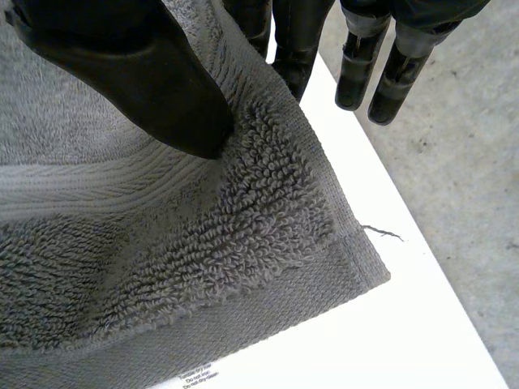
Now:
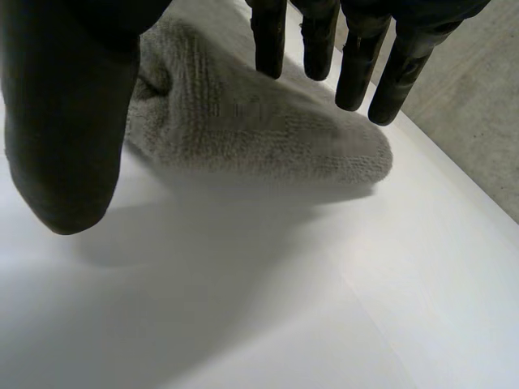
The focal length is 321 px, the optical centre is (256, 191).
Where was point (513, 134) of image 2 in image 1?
[416, 107]
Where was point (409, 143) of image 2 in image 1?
[314, 96]
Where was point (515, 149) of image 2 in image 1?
[414, 122]
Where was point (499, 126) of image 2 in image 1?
[406, 97]
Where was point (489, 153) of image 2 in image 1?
[392, 122]
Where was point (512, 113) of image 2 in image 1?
[419, 85]
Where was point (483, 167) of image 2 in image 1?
[385, 135]
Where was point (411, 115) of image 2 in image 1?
[334, 71]
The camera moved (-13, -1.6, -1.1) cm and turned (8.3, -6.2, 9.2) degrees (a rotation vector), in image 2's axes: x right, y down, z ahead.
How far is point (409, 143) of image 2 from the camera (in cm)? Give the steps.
In image 1: (314, 96)
Lens distortion: small
Without the rotation = (314, 96) rotated by (-8.3, 6.2, -9.2) degrees = (336, 132)
Disparity in x = 336 - 409 = -73 px
Pixels from centre = 336 - 256 = 80 px
Depth = (focal length * move right - pixels from centre * move ahead) / disparity = (321 * (-13) - 80 * (-1.1)) / (-73) = (-4173 - (-88)) / (-73) = -4085 / (-73) = 56.0 cm
